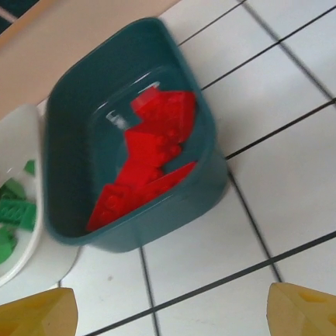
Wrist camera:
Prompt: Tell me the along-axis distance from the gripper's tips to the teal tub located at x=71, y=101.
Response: 31.6cm.

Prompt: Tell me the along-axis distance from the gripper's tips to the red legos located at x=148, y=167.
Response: 19.7cm.

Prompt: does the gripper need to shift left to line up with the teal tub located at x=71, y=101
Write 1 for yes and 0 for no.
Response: 1

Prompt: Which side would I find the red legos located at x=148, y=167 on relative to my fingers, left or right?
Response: Left.

